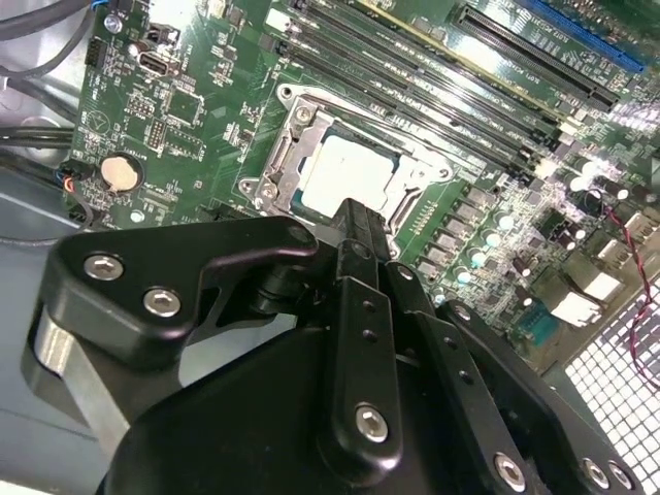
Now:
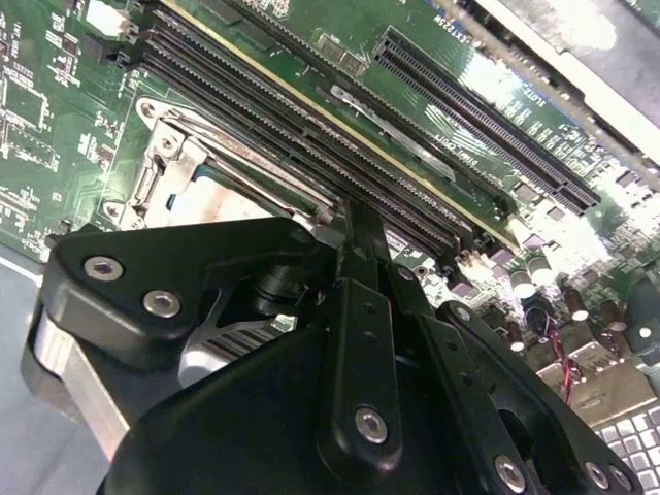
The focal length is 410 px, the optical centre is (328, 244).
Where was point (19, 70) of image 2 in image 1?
[184, 80]
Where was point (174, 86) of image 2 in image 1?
[310, 68]
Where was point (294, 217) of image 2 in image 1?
[400, 158]
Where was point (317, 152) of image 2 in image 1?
[415, 102]
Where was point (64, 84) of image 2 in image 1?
[220, 84]
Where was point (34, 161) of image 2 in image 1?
[183, 155]
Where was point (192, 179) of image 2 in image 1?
[321, 141]
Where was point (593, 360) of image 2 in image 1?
[640, 230]
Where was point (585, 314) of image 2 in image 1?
[626, 192]
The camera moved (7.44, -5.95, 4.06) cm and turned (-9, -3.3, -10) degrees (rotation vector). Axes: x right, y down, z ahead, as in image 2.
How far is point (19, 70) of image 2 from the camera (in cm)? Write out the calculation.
Same point in image 1: (184, 80)
Lens distortion: small
Without the rotation = (184, 80) rotated by (9, 3.3, 10) degrees = (237, -19)
Disparity in x = 237 − 19 = 218 px
Pixels from centre = 237 − 328 = -91 px
Depth = (focal length × move right − pixels from centre × move ahead) / disparity = (410 × 7.44 − (-91) × 4.06) / 218 = (3050.4 − (-369.46)) / 218 = 3419.86 / 218 = 15.7 cm
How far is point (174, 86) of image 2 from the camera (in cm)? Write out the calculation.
Same point in image 1: (310, 68)
Lens distortion: small
Without the rotation = (310, 68) rotated by (9, 3.3, 10) degrees = (373, -13)
Disparity in x = 373 − 174 = 199 px
Pixels from centre = 373 − 328 = 45 px
Depth = (focal length × move right − pixels from centre × move ahead) / disparity = (410 × 7.44 − 45 × 4.06) / 199 = (3050.4 − 182.7) / 199 = 2867.7 / 199 = 14.4 cm
